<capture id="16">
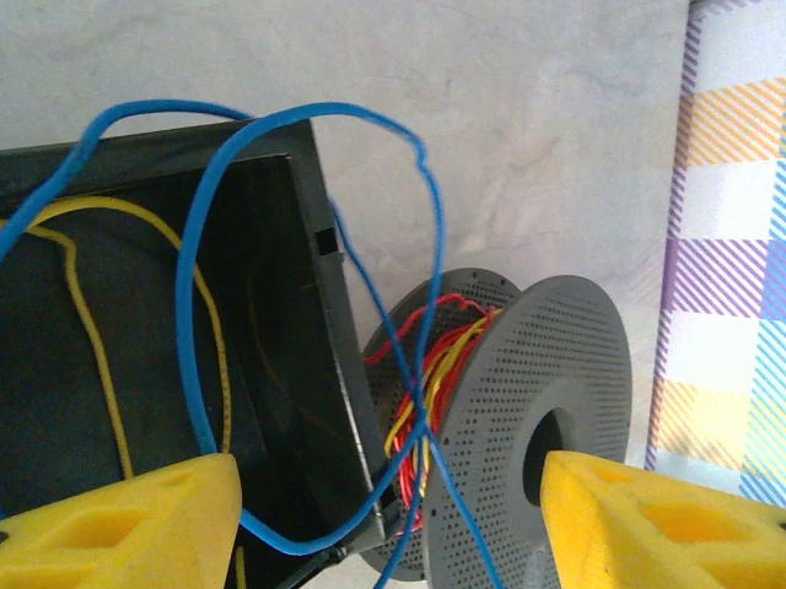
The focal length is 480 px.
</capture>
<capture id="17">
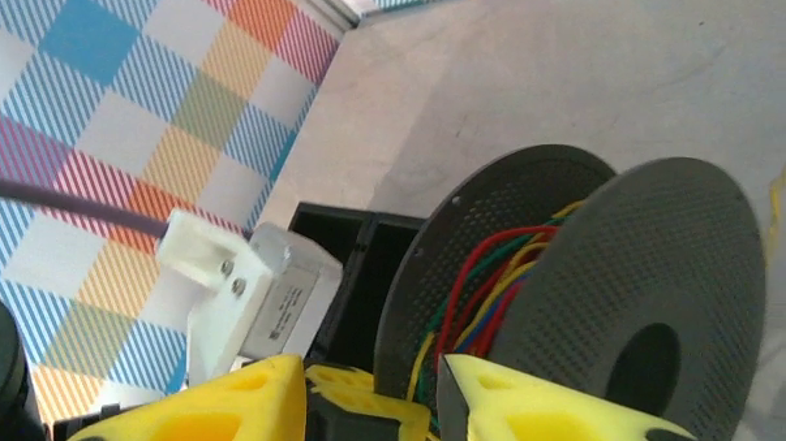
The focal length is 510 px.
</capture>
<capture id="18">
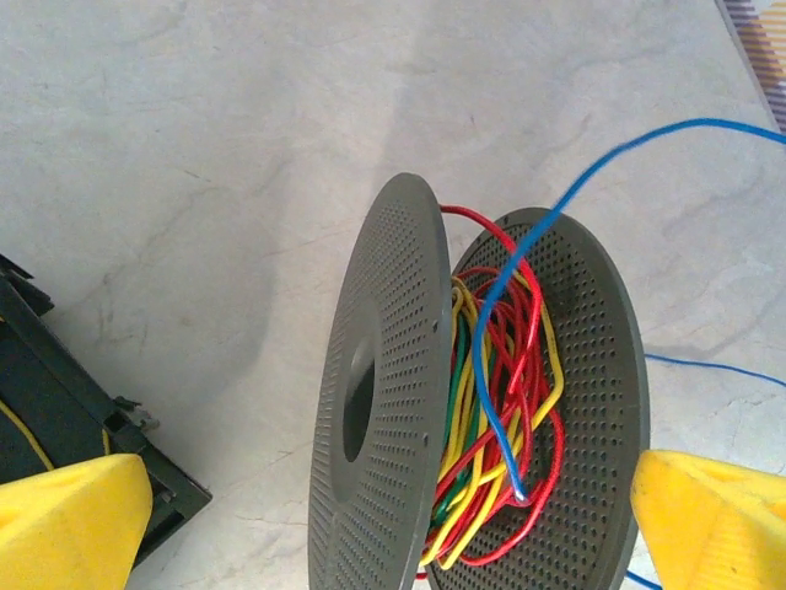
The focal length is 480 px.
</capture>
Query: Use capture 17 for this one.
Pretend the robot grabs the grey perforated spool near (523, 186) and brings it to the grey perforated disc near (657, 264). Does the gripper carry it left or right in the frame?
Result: Right
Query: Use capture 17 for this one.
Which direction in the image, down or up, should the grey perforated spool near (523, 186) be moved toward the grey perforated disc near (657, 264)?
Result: Down
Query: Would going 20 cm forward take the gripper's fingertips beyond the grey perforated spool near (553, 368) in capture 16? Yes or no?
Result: Yes
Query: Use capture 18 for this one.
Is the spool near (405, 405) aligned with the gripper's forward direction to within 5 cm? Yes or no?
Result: Yes
